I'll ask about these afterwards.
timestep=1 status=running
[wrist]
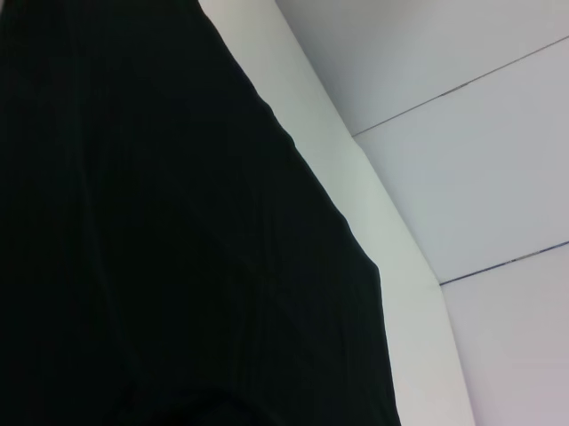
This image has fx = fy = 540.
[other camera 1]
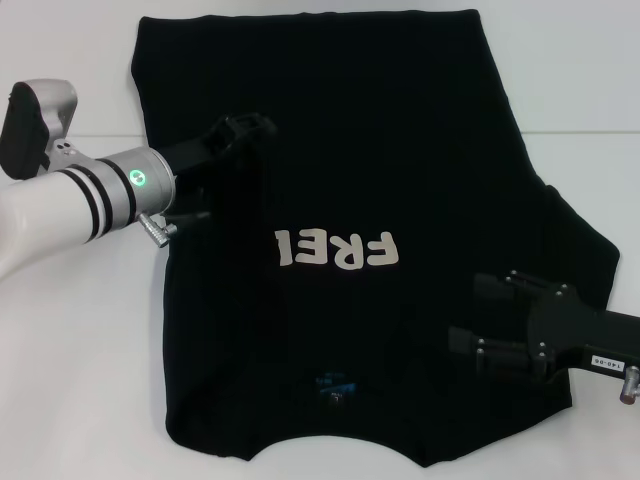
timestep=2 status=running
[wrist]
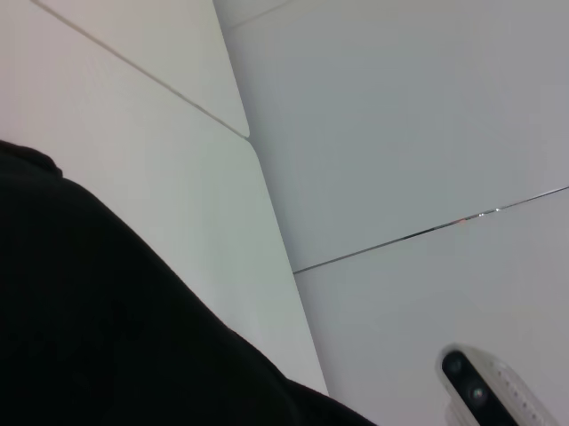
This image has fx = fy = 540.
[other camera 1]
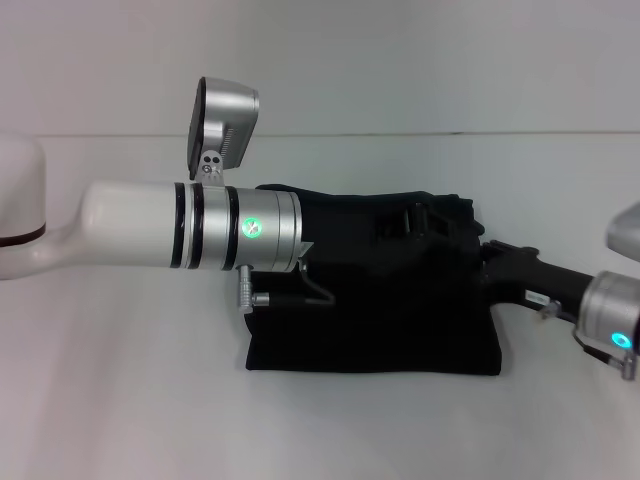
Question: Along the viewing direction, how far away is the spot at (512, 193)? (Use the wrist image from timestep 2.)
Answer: It's 655 mm away.

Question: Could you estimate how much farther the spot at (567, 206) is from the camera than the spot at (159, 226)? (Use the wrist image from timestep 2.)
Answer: The spot at (567, 206) is 216 mm farther back.

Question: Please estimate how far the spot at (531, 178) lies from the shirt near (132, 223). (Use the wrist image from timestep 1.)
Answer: Estimated: 803 mm.

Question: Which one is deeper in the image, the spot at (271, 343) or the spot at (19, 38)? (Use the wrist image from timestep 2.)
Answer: The spot at (271, 343) is the more distant one.

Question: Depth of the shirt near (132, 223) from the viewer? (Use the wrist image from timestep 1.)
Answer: The camera is 283 mm from the shirt near (132, 223).

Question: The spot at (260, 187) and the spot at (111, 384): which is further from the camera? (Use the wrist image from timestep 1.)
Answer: The spot at (260, 187).

